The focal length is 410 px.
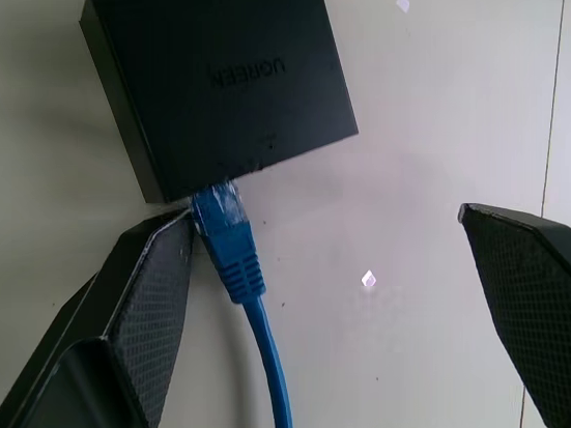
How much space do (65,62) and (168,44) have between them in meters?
0.02

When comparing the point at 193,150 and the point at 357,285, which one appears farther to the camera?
the point at 357,285

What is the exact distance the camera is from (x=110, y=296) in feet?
0.20

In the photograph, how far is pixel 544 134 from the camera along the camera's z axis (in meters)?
0.19

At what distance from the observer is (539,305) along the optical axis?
72 millimetres

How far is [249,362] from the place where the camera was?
0.11 m

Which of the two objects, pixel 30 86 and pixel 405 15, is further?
pixel 405 15

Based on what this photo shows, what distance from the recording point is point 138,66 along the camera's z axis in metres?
0.08

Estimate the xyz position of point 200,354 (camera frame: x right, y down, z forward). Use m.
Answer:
(-0.021, 0.035, 0.101)

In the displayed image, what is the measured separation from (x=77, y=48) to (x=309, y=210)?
7.1 cm

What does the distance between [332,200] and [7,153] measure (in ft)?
0.27

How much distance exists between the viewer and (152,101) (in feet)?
0.26

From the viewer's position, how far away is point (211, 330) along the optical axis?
10.3 cm

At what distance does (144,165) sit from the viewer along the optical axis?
8.4 cm

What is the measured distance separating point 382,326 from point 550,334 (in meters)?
0.07

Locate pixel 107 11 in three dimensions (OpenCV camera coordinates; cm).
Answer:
(-3.4, -3.8, 7.5)

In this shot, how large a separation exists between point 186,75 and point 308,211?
0.05 metres

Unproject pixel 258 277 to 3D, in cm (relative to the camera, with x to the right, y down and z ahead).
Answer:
(-0.7, 1.5, 9.9)

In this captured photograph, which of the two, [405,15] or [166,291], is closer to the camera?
[166,291]

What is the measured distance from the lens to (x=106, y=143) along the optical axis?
9.0 centimetres

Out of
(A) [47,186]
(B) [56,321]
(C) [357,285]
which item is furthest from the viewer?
(C) [357,285]

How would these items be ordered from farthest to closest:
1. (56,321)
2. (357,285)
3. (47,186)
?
(357,285), (47,186), (56,321)

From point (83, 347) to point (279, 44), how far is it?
7.6 centimetres
